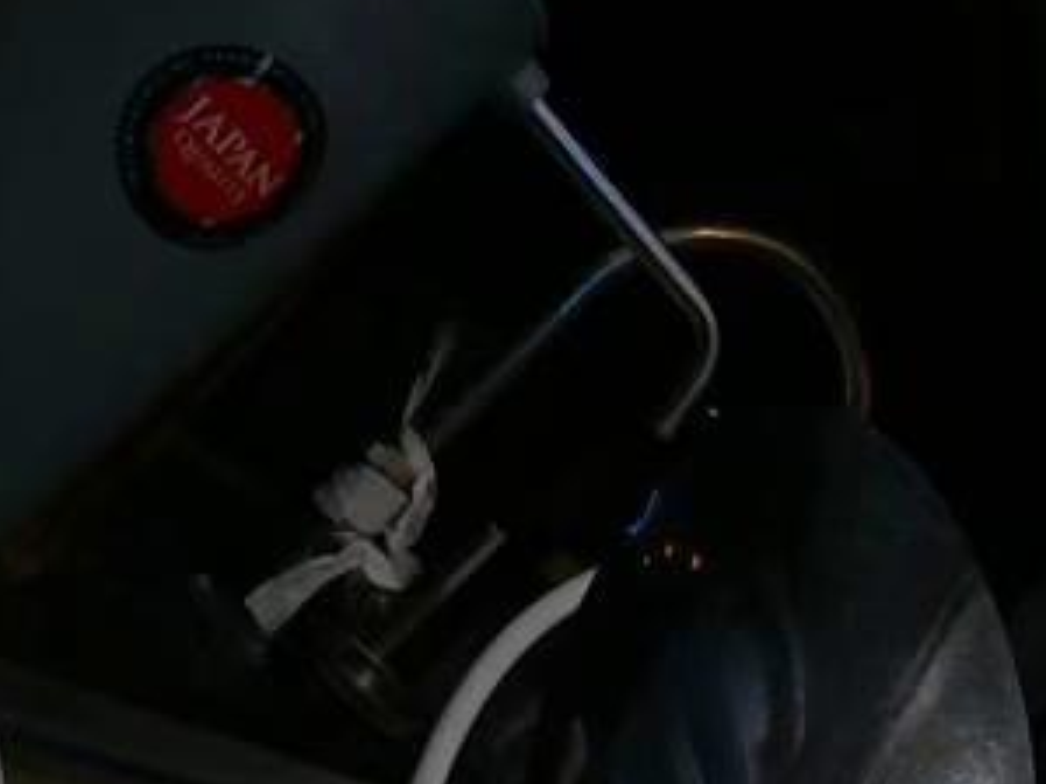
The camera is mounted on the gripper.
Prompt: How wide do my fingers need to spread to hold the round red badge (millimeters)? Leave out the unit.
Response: 44

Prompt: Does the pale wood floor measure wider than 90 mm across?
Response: no pale wood floor in this image

